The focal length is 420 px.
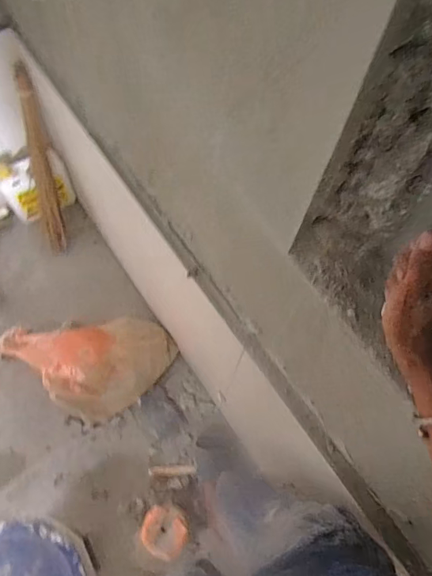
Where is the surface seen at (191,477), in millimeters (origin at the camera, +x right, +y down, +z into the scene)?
(-69, 537, 1197)

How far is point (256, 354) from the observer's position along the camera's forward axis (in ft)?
2.421

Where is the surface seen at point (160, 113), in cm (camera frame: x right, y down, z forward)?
(-8.3, -26.2, 63.2)

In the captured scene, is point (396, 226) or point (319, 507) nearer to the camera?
point (396, 226)

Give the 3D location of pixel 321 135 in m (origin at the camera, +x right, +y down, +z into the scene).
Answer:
(0.097, -0.141, 0.388)

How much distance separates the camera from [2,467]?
121.6 cm

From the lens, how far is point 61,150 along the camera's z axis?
1.384 metres

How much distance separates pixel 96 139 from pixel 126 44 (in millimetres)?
380

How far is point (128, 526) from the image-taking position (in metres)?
1.140

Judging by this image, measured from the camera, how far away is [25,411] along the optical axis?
1284mm

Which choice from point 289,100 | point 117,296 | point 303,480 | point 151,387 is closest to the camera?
point 289,100

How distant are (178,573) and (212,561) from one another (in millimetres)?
93

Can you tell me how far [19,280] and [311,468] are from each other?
3.811ft

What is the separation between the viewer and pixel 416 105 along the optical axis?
319 mm

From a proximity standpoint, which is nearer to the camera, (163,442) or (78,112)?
(78,112)

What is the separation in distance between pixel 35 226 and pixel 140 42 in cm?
108.2

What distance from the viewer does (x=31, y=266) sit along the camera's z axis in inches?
59.72

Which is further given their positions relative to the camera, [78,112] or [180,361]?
[180,361]

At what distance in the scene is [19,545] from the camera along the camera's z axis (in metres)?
0.845

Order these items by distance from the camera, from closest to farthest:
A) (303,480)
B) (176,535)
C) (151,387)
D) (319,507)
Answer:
(319,507)
(303,480)
(176,535)
(151,387)

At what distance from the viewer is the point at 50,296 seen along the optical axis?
1.556m

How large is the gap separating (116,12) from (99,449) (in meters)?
1.085

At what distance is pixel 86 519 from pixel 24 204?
3.301 ft
